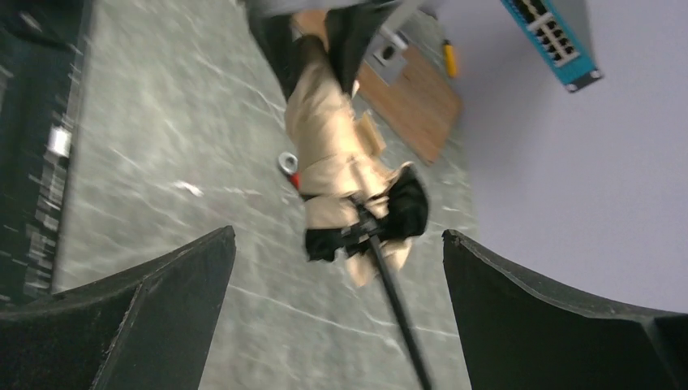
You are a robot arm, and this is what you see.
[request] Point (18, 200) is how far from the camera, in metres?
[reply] 0.356m
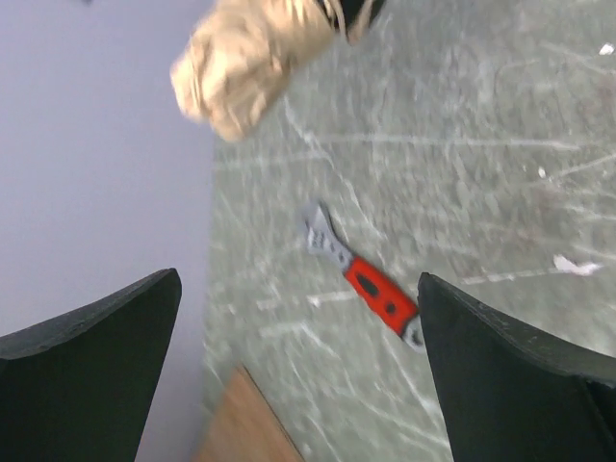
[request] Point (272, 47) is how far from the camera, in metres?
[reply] 0.269m
